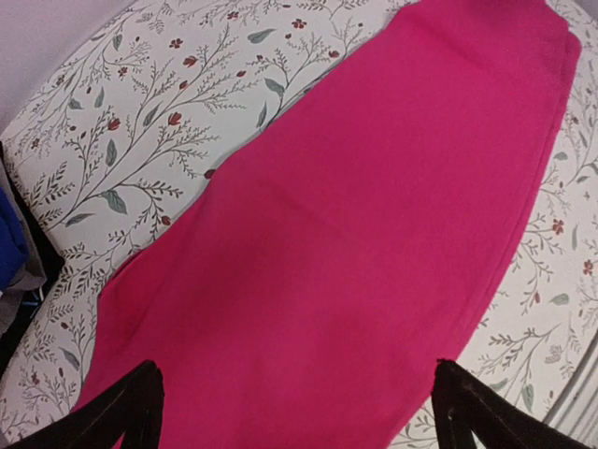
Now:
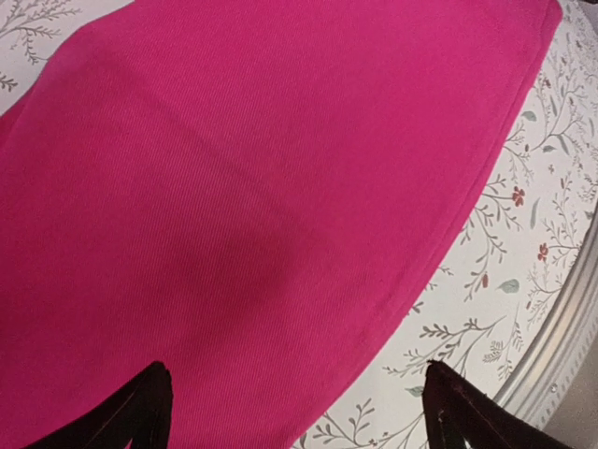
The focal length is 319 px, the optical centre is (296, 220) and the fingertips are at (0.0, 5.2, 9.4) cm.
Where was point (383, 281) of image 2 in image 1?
[455, 306]
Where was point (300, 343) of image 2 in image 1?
[403, 352]
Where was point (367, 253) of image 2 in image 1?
[441, 287]
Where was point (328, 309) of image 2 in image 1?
[419, 327]
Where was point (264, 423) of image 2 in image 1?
[381, 412]
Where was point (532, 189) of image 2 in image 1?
[570, 217]
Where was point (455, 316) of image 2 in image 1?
[515, 327]
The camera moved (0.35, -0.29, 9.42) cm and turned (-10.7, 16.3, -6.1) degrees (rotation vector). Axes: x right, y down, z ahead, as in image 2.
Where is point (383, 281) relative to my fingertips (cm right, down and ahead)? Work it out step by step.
Same point in image 1: (455, 306)
Lens distortion: too large to triangulate
Estimated depth ≈ 17.6 cm
Right of the camera ≈ 5.0 cm
Down from the camera ≈ 3.5 cm
Offset = (right, down, depth) − fingertips = (5.0, 3.5, 17.6) − (0.0, 5.2, 9.4) = (5.0, -1.7, 8.2) cm
Would the fingertips close on that exact spot? no
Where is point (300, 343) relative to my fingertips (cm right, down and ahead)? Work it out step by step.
Same point in image 1: (403, 352)
Lens distortion: too large to triangulate
Estimated depth ≈ 16.4 cm
Right of the camera ≈ 0.2 cm
Down from the camera ≈ 6.7 cm
Offset = (right, down, depth) − fingertips = (0.2, 6.7, 16.4) − (0.0, 5.2, 9.4) = (0.2, 1.5, 7.0) cm
Would the fingertips close on that exact spot? no
